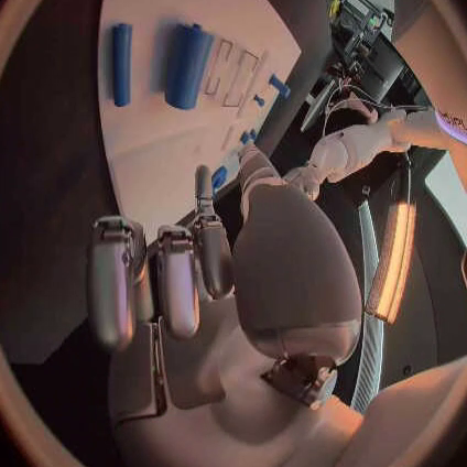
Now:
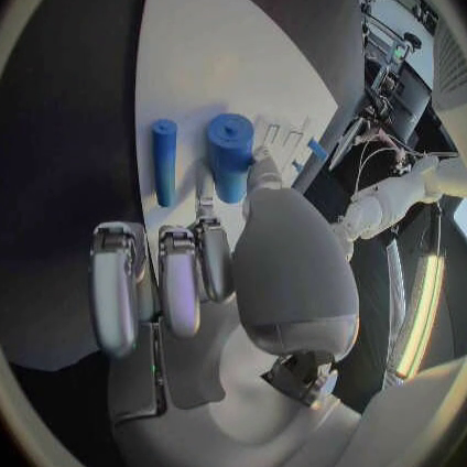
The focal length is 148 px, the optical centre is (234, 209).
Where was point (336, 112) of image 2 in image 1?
[300, 58]
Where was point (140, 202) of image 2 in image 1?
[98, 107]
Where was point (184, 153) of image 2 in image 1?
[140, 57]
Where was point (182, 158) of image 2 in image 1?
[138, 62]
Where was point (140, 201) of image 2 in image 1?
[98, 105]
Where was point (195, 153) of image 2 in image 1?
[150, 59]
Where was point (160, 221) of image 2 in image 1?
[117, 134]
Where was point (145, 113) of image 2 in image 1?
[109, 16]
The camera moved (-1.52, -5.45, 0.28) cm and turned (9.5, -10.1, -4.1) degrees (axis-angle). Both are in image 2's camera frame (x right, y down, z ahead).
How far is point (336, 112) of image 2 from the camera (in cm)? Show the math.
Match in image 1: (300, 58)
Lens distortion: too large to triangulate
Estimated depth ≈ 29.2 cm
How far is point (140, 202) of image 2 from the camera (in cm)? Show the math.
Match in image 1: (98, 107)
Lens distortion: too large to triangulate
Estimated depth ≈ 10.5 cm
